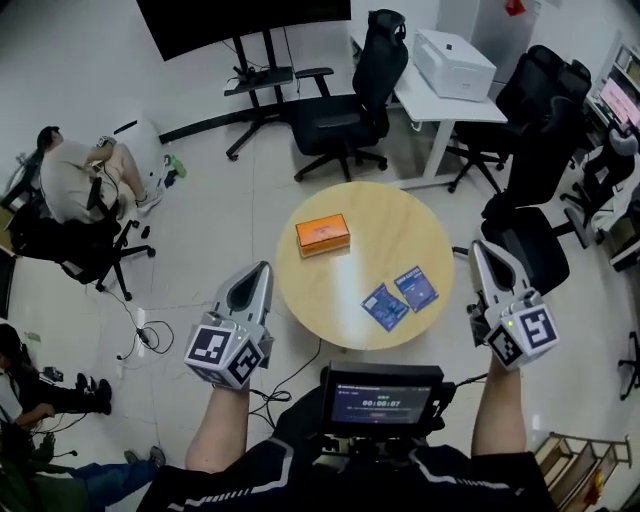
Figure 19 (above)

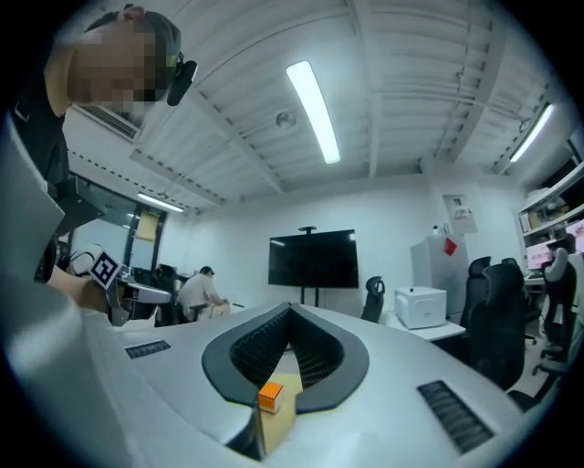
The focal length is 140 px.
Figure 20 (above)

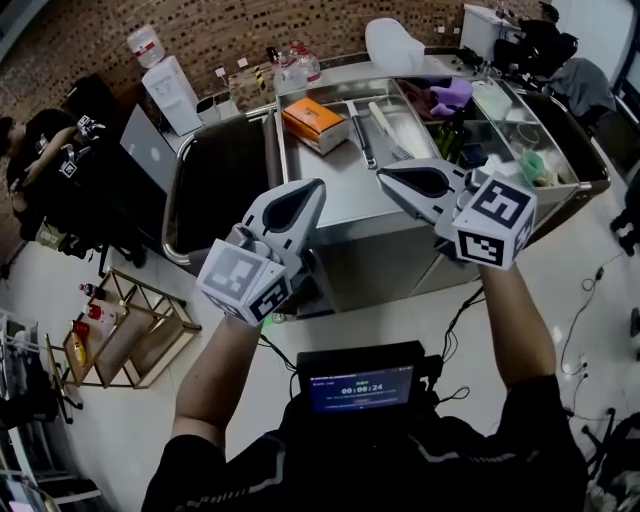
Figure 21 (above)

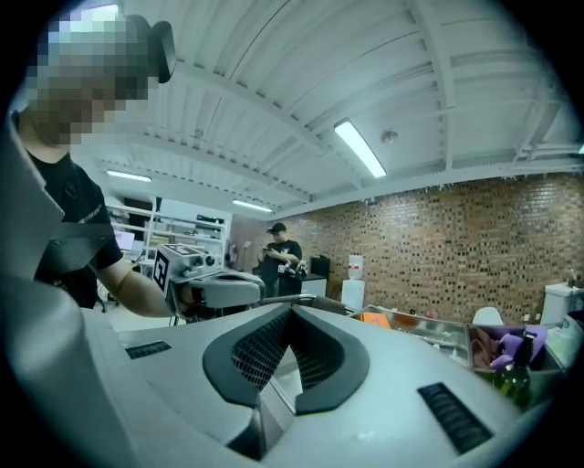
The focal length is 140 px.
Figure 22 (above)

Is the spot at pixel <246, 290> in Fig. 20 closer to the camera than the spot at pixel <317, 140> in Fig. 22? no
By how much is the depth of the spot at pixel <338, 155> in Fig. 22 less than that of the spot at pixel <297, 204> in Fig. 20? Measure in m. 0.86 meters
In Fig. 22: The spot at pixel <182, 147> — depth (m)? 2.61 meters
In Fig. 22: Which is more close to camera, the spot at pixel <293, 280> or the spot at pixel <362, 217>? the spot at pixel <293, 280>
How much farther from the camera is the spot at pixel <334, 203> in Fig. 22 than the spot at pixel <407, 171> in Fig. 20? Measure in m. 1.45 meters
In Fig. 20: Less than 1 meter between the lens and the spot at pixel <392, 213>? no
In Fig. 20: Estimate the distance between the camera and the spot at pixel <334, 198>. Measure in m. 3.17 meters
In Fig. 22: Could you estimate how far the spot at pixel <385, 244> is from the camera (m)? 2.78 meters
